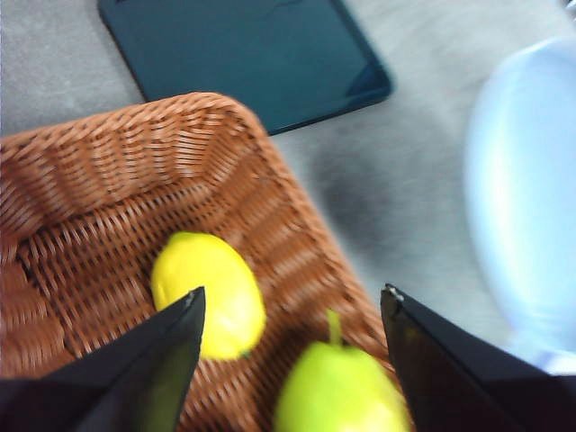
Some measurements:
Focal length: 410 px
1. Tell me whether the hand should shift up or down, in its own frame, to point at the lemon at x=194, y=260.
In the gripper's frame, the vertical direction toward the lemon at x=194, y=260 is down.
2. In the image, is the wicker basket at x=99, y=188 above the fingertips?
Yes.
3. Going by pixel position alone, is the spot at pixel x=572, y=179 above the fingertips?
Yes.
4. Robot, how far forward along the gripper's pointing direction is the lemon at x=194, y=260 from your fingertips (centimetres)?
Close to 9.4 centimetres.
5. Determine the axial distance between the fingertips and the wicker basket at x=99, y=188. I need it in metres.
0.141 metres.
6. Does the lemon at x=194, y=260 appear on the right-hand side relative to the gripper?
no
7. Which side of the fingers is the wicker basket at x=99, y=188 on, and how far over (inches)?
5.0 inches to the left to line up with the wicker basket at x=99, y=188.
